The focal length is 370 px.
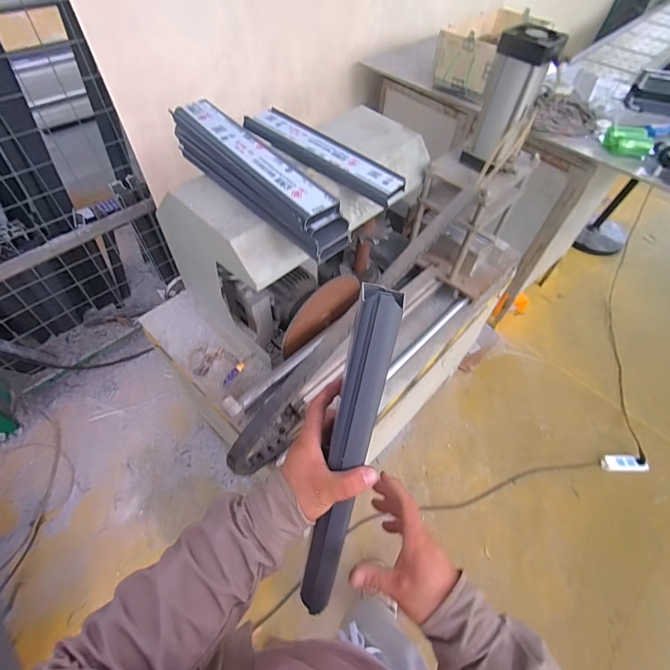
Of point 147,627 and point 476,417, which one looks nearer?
point 147,627

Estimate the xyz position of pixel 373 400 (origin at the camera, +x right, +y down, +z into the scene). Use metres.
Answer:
(0.036, 0.061, 0.349)

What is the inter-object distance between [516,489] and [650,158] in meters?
1.303

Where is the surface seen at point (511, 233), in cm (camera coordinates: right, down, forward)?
(75.5, -43.7, 159.1)

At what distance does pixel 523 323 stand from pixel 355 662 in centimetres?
207.7

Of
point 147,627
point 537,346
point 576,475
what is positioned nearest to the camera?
point 147,627

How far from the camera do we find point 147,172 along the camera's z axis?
51.99 inches

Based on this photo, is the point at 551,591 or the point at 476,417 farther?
the point at 476,417

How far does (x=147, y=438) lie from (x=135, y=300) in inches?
30.69

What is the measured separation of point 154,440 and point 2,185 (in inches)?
39.96

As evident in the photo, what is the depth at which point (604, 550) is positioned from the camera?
1.384 metres

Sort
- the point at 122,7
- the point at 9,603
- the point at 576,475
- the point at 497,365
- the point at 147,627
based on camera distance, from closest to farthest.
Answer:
the point at 147,627 < the point at 122,7 < the point at 9,603 < the point at 576,475 < the point at 497,365

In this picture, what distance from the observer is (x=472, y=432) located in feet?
5.418

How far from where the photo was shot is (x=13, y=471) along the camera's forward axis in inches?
56.63

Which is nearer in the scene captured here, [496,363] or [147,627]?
[147,627]

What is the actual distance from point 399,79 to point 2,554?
2.410 meters

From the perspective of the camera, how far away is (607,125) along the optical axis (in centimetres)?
130.8

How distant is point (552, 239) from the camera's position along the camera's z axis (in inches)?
59.24

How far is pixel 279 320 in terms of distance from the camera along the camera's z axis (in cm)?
107.1

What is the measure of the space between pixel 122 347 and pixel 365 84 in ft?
5.633

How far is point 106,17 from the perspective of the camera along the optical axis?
39.61 inches

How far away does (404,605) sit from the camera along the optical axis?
0.369 m

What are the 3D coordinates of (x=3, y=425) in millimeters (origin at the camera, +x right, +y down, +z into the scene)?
(-1358, 371, 1518)
